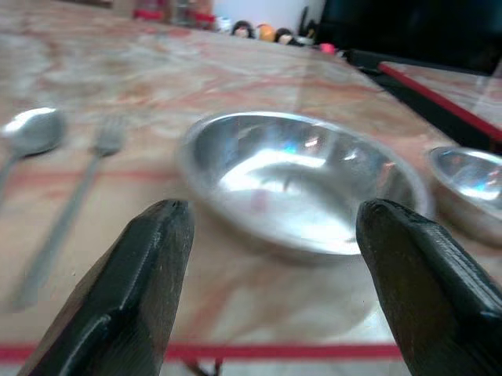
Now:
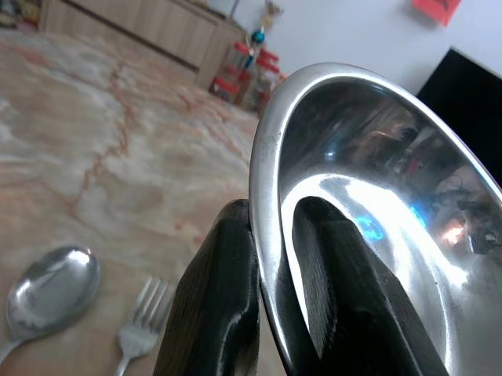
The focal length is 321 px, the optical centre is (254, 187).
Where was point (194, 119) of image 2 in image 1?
[116, 38]
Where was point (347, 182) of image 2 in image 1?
out of view
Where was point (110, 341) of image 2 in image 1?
[85, 151]
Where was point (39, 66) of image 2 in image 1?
out of view
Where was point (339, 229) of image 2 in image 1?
on the gripper
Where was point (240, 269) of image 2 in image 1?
on the gripper
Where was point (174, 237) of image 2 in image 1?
[119, 104]
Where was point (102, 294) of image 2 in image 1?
[71, 135]
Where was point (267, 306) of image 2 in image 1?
on the gripper
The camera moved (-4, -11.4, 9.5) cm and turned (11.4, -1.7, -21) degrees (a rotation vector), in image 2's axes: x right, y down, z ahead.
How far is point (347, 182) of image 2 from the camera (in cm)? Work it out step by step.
Match in image 1: out of view, so can't triangulate
Depth by eye ≈ 16.9 cm
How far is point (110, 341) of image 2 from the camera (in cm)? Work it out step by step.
Match in image 1: (85, 151)
Lens distortion: small
With the camera's turn undone = (85, 151) rotated by (-11.4, 1.7, 21) degrees = (112, 159)
Disparity in y = 159 - 341 = -182 px
Pixels from centre = 159 - 187 = -28 px
Depth = (focal length × move down - pixels from centre × move ahead) / disparity = (321 × (-11.4) - (-28) × 9.5) / (-182) = (-3659.4 - (-266)) / (-182) = -3393.4 / (-182) = 18.6 cm
